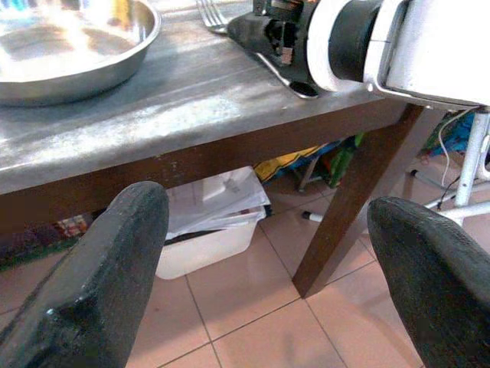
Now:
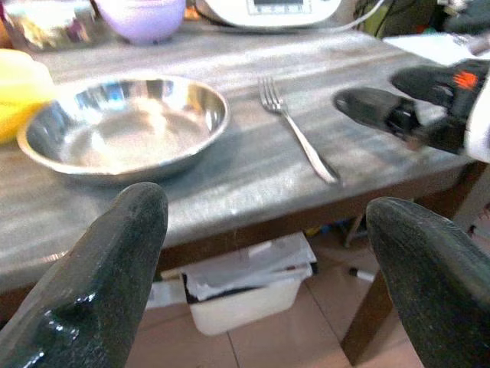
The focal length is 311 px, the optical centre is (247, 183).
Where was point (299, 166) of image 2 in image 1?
[238, 88]
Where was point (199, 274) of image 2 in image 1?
hidden
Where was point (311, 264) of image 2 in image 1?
[265, 206]
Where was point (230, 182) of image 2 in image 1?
[161, 102]
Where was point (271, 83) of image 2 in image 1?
[211, 4]
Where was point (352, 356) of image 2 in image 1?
[302, 289]
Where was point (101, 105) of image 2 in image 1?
[2, 15]
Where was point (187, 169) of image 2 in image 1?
[111, 88]
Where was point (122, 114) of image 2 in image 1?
[30, 28]
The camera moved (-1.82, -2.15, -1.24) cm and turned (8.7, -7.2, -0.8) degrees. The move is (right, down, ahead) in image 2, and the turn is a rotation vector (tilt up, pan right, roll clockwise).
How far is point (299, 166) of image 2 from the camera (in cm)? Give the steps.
Same point in image 1: (238, 88)
Lens distortion: small
Without the rotation = (238, 88) rotated by (-8.7, 7.2, 0.8) degrees = (278, 138)
Parallax in y = 138 - 166 = -28 px
Pixels from centre = 138 - 183 = -45 px
Depth = (focal length * move down - pixels from centre * move ahead) / parallax = (311 * (-2.15) - (-45) * (-1.24)) / (-28) = (-668.65 - 55.8) / (-28) = -724.45 / (-28) = 25.9 cm
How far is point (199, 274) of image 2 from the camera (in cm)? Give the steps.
Same point in image 1: hidden, so can't triangulate
Depth ≈ 68.7 cm
